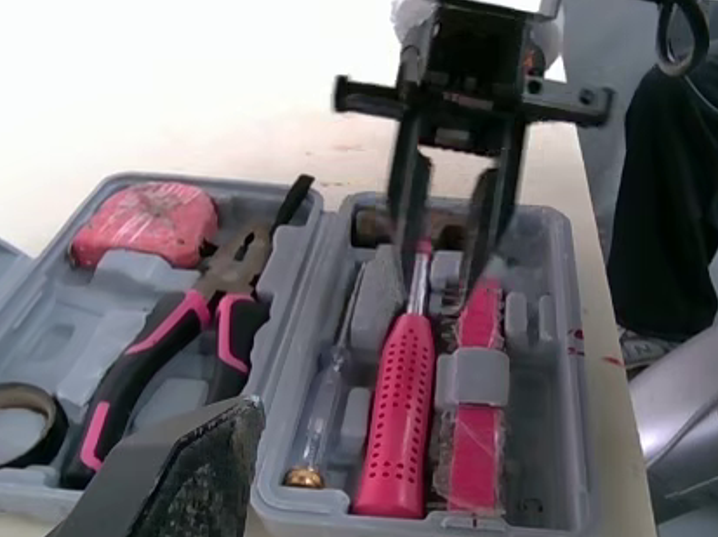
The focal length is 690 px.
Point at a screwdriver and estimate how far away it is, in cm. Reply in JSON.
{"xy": [390, 492], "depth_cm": 22.4}
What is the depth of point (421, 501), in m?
0.23
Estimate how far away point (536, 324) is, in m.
0.30
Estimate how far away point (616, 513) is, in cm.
24.6
